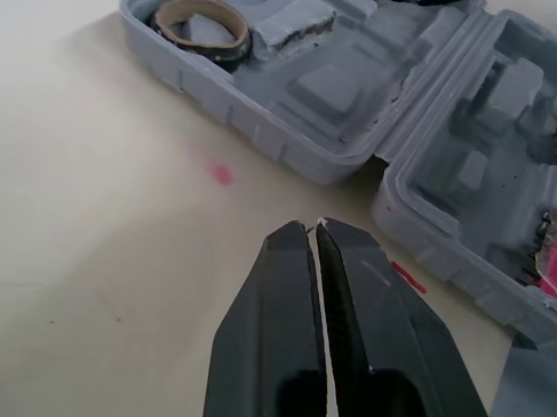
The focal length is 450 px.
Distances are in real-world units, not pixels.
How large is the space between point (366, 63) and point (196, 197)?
11.3 cm

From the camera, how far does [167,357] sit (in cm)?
12.7

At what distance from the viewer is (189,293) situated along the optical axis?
139 millimetres

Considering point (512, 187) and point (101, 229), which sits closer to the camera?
point (101, 229)

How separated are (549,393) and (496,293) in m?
0.041

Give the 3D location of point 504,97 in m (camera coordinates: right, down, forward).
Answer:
(0.110, -0.054, 0.217)

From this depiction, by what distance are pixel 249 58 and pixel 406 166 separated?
0.083 metres

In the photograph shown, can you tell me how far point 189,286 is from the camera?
0.140 meters

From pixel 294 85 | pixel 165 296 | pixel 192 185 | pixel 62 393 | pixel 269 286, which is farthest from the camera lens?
pixel 294 85

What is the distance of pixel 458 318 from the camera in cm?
16.1

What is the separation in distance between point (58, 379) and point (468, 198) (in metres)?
0.156

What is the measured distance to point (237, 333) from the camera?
6.6cm

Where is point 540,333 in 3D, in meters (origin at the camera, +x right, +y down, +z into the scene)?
(0.090, 0.043, 0.157)

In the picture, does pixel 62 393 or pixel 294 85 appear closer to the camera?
pixel 62 393

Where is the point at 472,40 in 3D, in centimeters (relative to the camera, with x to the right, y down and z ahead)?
(10.1, -8.7, 22.9)

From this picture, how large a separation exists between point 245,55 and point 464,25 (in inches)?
4.98

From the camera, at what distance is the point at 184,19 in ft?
0.621

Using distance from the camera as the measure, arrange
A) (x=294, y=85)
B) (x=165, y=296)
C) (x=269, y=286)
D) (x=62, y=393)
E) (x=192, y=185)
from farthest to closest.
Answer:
(x=294, y=85) → (x=192, y=185) → (x=165, y=296) → (x=62, y=393) → (x=269, y=286)

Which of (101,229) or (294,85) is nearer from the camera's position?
(101,229)

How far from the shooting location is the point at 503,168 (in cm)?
19.6

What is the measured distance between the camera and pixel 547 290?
0.158 metres

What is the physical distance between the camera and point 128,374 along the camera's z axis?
0.122 meters

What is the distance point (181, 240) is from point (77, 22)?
0.109m
